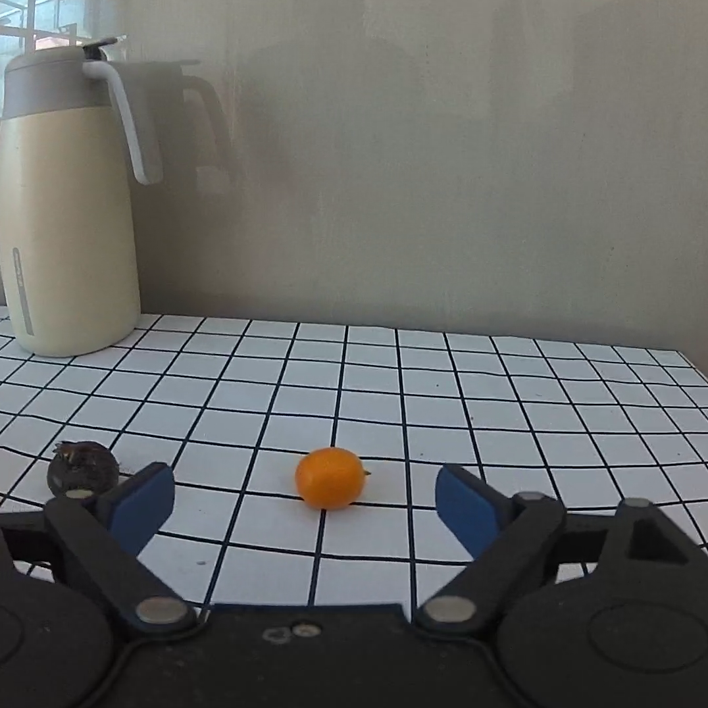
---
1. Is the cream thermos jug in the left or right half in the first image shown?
Left
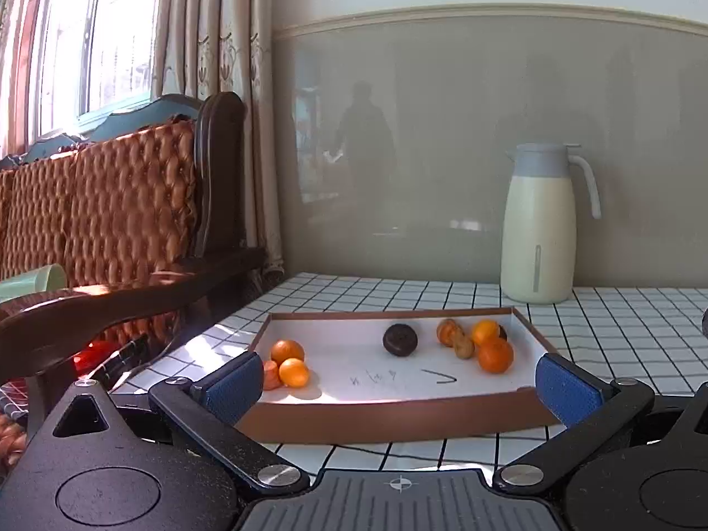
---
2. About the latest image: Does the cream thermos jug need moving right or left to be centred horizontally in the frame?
Left
